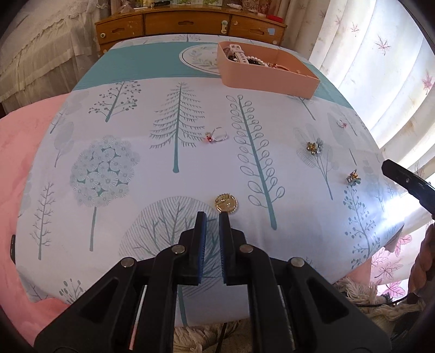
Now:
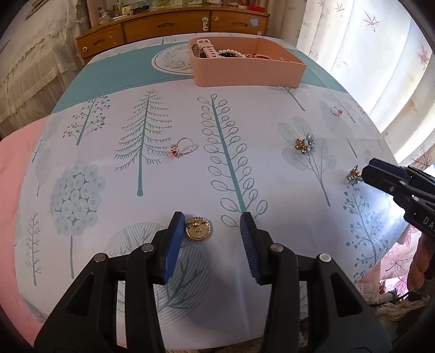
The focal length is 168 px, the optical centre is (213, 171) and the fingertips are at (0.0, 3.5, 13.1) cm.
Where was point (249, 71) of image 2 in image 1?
[271, 79]
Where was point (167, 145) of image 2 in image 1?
[201, 131]
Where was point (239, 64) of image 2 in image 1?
[264, 72]
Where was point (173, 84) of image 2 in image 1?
[203, 80]
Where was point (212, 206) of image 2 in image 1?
[240, 186]
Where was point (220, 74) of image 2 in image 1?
[247, 78]
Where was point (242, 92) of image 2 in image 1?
[264, 96]
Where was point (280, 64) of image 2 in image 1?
[298, 77]
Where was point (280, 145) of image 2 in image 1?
[295, 145]
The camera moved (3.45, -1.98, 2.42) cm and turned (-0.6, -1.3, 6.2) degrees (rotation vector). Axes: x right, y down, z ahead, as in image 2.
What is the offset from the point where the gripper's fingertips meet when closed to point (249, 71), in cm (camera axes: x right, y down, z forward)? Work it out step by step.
Same point in image 1: (271, 79)
Lens distortion: too large to triangulate
Estimated depth ~ 21.7 cm
Right of the camera ~ 5.5 cm
Down from the camera ~ -15.1 cm
Offset = (right, down, depth) - fingertips = (5.5, -15.1, 21.7) - (0.0, 3.5, 13.1) = (5.5, -18.6, 8.6) cm
Would closing now pinch that exact spot? no
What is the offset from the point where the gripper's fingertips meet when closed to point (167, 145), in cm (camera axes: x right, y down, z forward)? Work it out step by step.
Same point in image 1: (201, 131)
Lens distortion: small
With the camera's turn undone = (201, 131) rotated by (0.6, 1.3, -6.2) degrees = (200, 131)
Shift in x = 200 - 167 = 33 px
Pixels from centre = 200 - 213 = -13 px
Depth = (focal length * move right - pixels from centre * move ahead) / shift = (168 * 3.45 - (-13) * 2.42) / 33 = (579.6 - (-31.46)) / 33 = 611.06 / 33 = 18.5 cm
Right of the camera ~ -5.3 cm
Down from the camera ~ -3.0 cm
Offset = (right, down, depth) - fingertips = (-5.3, -3.0, 18.5) - (0.0, 3.5, 13.1) = (-5.3, -6.5, 5.4) cm
Would closing now pinch that exact spot? no
